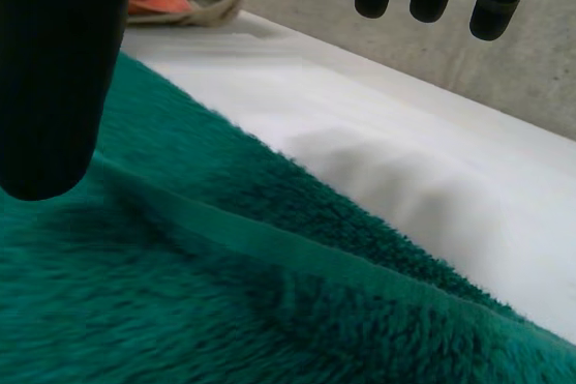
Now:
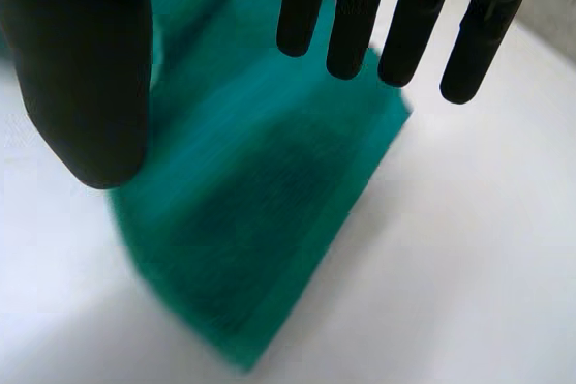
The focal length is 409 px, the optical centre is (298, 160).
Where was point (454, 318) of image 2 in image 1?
out of view
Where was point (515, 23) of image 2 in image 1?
out of view
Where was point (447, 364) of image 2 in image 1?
out of view
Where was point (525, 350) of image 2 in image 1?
out of view
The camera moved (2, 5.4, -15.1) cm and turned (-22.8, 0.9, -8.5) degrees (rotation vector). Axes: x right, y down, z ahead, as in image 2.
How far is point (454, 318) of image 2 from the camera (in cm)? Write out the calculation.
In image 1: out of view, so can't triangulate
Depth by eye ≈ 22.6 cm
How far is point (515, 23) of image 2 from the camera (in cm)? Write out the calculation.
In image 1: out of view, so can't triangulate
Depth by eye ≈ 56.4 cm
